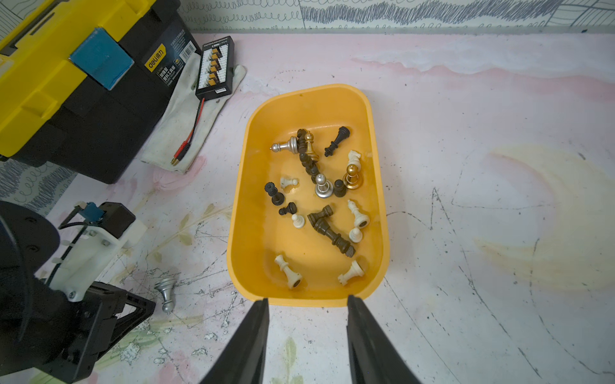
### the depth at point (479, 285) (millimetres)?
I'd say 217 millimetres.

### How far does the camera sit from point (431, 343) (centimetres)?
Roughly 20.9 centimetres from the viewpoint.

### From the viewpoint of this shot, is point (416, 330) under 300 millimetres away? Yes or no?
Yes.

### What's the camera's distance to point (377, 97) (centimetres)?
Estimated at 34.0 centimetres.

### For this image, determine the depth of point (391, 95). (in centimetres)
It's about 33.5 centimetres away.

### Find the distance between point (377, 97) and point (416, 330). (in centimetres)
About 29.3 centimetres.

